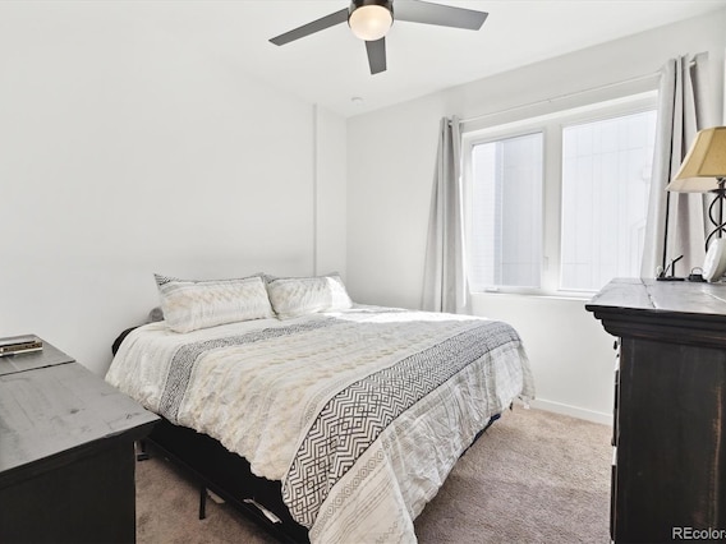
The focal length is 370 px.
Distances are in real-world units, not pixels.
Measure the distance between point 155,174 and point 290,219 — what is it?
1.27 meters

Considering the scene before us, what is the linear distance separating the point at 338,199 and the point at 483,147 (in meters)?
1.57

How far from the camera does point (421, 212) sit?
3.62m

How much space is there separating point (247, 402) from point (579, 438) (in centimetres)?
222

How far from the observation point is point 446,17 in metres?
2.06

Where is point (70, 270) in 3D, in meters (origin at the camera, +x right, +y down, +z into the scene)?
(-1.75, -0.01, 2.11)

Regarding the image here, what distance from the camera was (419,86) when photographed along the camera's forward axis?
3.35 m

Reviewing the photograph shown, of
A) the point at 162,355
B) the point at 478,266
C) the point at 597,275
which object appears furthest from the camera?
the point at 478,266

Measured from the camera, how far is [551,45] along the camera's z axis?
274 cm

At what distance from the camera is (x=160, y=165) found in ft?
8.35

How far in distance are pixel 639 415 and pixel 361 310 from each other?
2.43 m

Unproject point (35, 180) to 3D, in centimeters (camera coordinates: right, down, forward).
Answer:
(-184, -51, 197)

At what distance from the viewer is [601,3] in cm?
229

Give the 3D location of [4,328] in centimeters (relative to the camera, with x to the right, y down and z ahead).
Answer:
(-192, 30, 187)

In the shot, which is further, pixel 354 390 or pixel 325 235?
pixel 325 235

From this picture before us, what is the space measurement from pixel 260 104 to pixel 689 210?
3.23 metres

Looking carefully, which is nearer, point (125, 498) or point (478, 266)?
point (125, 498)

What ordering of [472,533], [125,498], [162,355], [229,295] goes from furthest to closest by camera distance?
1. [229,295]
2. [162,355]
3. [472,533]
4. [125,498]

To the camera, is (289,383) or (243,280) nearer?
(289,383)

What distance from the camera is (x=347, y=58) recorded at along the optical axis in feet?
9.33

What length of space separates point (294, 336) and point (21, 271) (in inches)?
60.4

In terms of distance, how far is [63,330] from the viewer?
2082mm

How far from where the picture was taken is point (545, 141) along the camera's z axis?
10.1ft
